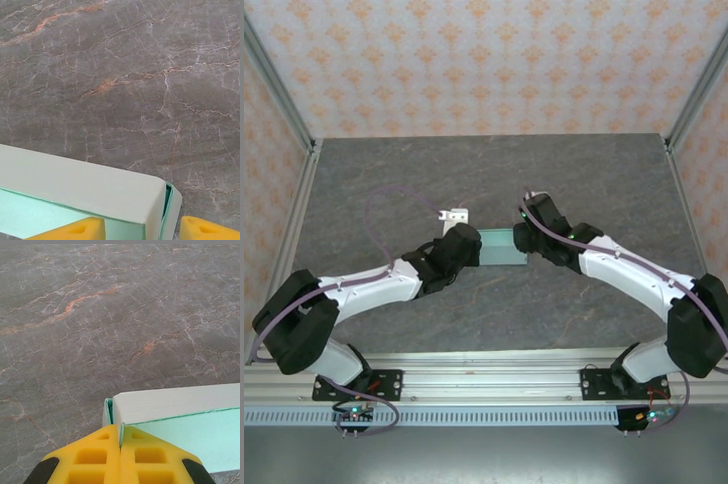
Query: On which side, left or right, of the fingers is the box at pixel <48, 186>?
Result: left
Query: How far in front of the tool tip does the box at pixel <48, 186> sit along the tool axis, ignoring sideways offset?
Result: about 2.6 centimeters
